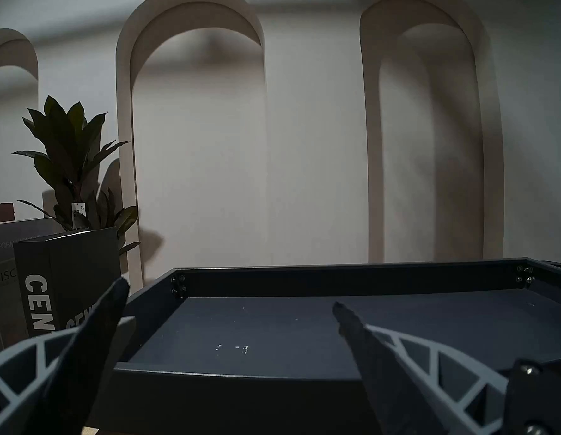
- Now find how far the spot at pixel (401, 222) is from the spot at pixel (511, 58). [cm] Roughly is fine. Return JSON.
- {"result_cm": 115}
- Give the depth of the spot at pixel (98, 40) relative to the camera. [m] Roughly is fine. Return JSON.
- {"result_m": 1.48}
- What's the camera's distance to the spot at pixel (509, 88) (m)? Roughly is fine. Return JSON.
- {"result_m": 1.64}
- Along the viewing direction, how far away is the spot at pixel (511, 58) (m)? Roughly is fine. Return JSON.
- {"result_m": 1.64}
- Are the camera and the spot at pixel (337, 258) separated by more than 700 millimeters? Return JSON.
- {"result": true}
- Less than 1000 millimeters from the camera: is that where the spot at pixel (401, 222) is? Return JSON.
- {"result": false}
